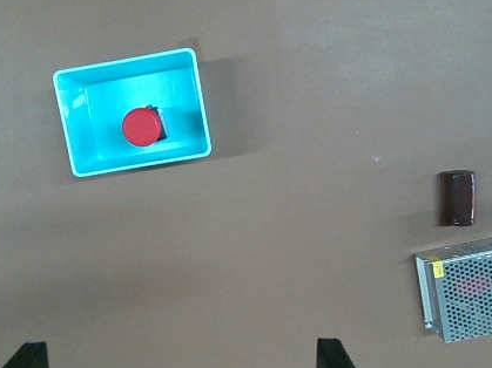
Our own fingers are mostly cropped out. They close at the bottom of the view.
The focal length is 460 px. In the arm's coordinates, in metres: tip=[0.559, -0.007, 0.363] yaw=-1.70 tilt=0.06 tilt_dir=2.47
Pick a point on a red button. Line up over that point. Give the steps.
Red button: at (141, 127)
Going straight down, the gripper lands at: (215, 187)
Offset right in the picture ≈ -0.070 m
Offset up in the picture ≈ 0.074 m
Picture right, in the arm's axes = (cos(yaw), sin(yaw)) = (cos(-1.70), sin(-1.70)) = (-0.129, -0.992)
Picture up, in the arm's axes = (-sin(yaw), cos(yaw)) = (0.992, -0.129)
Move = offset right × picture right + offset up × picture up = -0.070 × (-0.129, -0.992) + 0.074 × (0.992, -0.129) = (0.082, 0.060) m
New position = tip + move = (0.559, -0.007) + (0.082, 0.060) = (0.641, 0.053) m
Length of the move = √(0.082² + 0.060²) = 0.102 m
Lined up to begin with (within 0.02 m)? 0.102 ≥ 0.02, so no
